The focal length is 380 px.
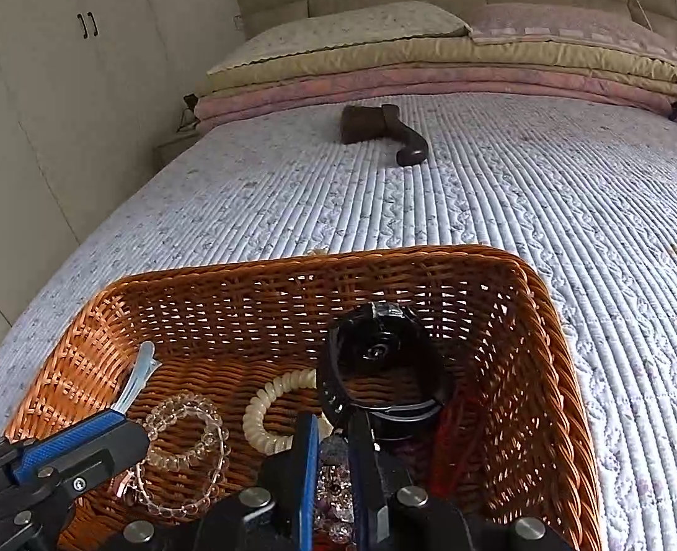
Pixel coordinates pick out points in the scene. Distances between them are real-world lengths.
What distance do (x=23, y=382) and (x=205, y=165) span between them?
0.50 m

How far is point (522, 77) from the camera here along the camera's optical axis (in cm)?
77.2

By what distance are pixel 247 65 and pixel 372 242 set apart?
2.732 feet

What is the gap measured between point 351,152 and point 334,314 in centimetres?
39.1

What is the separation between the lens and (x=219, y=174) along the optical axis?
0.59m

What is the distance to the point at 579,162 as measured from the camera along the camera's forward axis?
0.43 metres

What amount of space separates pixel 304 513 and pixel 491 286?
151 millimetres

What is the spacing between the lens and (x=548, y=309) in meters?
0.15

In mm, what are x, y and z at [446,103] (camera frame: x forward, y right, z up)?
(741, 230, 376)

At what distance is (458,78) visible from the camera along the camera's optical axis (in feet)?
2.66

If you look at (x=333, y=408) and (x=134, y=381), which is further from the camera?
(x=134, y=381)

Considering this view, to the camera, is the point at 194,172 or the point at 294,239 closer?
the point at 294,239

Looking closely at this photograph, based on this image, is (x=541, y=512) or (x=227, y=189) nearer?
(x=541, y=512)

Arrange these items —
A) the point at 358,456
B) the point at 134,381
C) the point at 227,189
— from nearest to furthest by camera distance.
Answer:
the point at 358,456
the point at 134,381
the point at 227,189

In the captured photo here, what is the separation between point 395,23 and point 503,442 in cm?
103.3

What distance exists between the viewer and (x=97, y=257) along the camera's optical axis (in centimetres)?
44.5

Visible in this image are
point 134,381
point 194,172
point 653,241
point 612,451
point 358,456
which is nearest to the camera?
point 358,456

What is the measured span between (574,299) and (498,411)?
133 millimetres

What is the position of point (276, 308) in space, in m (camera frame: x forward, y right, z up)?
(0.222, -0.037, -0.019)

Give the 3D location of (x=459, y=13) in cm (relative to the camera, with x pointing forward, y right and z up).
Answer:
(85.3, 33.7, 75.4)

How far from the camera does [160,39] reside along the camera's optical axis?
4.929 feet

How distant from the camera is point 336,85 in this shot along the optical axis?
875 mm

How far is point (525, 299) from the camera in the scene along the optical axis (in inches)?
6.29
